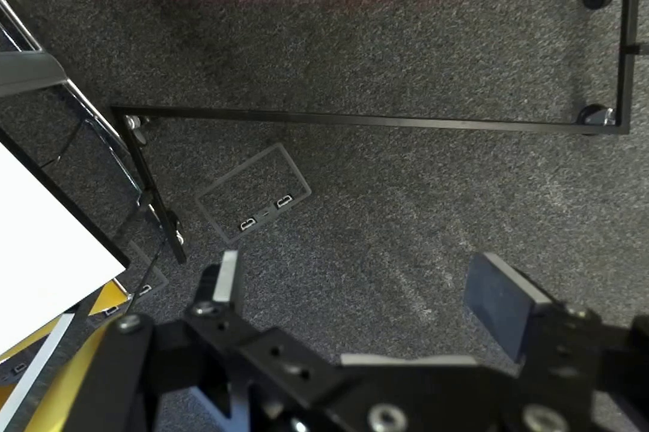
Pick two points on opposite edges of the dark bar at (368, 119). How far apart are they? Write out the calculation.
True span: about 152.9 cm
Edges: (113, 109), (627, 131)
Apparent span = sqrt((627 - 113)^2 + (131 - 109)^2) = 514 px
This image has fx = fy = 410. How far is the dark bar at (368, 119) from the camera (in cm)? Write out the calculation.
Depth = focal length * true span / apparent span = 410 * 152.9 / 514 = 122.0 cm
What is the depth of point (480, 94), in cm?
131.3
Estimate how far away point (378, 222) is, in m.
1.46
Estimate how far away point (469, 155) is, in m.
1.39
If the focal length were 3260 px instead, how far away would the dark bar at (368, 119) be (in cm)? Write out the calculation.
Depth = focal length * true span / apparent span = 3260 * 152.9 / 514 = 969.8 cm
